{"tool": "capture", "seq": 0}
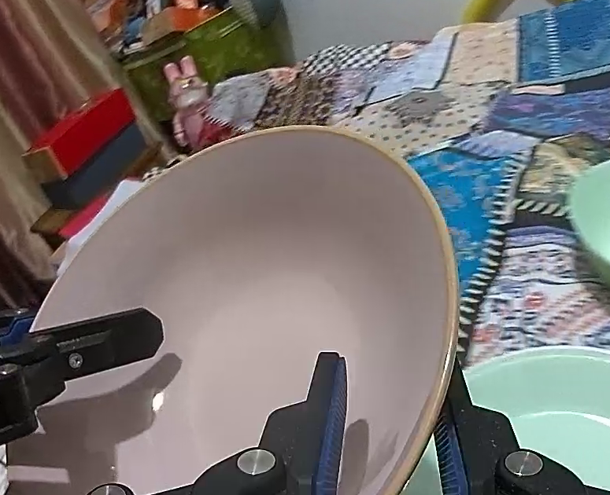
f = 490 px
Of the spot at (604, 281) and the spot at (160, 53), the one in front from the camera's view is the spot at (604, 281).
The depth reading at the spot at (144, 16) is 63.4 inches.
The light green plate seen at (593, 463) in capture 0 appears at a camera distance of 7.7 inches.
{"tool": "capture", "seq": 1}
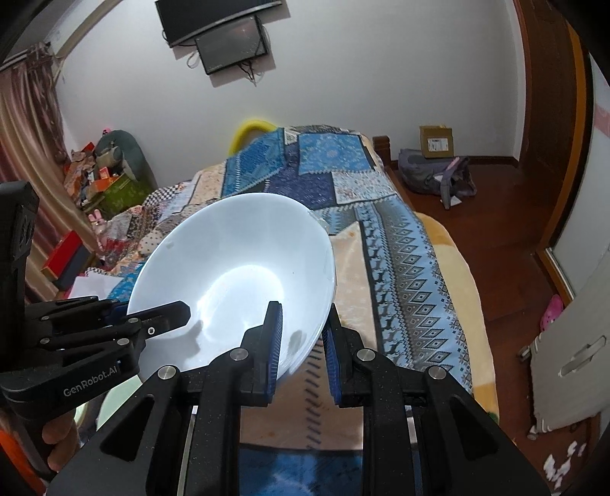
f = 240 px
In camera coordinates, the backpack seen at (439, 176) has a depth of 44.0 inches.
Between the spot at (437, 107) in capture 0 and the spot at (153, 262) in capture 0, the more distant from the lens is the spot at (437, 107) in capture 0.
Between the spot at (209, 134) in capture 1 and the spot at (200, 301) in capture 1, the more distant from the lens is the spot at (209, 134) in capture 1.
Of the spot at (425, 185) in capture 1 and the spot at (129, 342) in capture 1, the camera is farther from the spot at (425, 185) in capture 1.
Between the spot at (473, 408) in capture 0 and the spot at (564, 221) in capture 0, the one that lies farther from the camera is the spot at (564, 221) in capture 0.
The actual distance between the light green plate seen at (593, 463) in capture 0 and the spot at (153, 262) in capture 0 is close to 9.0 inches.
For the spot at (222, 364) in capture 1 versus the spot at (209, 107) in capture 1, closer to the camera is the spot at (222, 364) in capture 1.
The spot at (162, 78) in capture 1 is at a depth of 41.1 inches.
